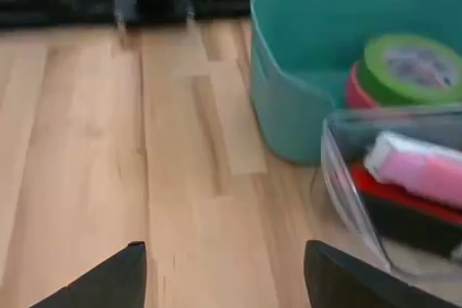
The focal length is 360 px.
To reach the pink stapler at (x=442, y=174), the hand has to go right.
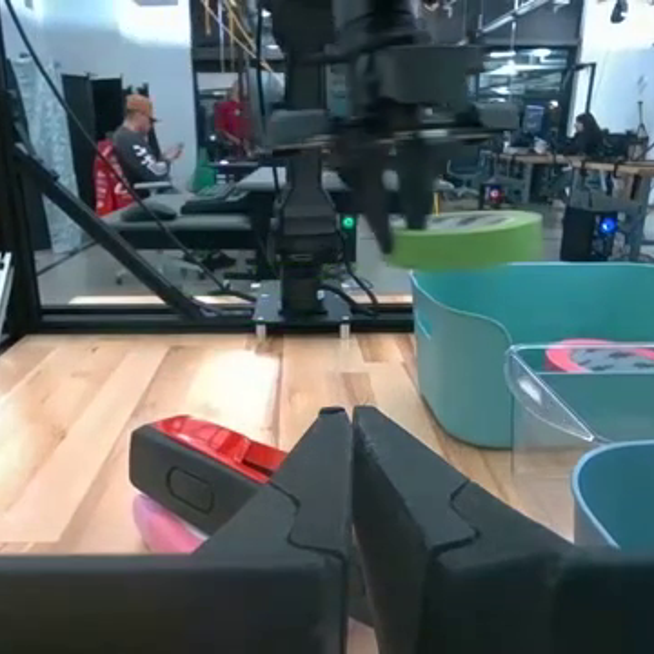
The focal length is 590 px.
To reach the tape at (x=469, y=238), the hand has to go right.
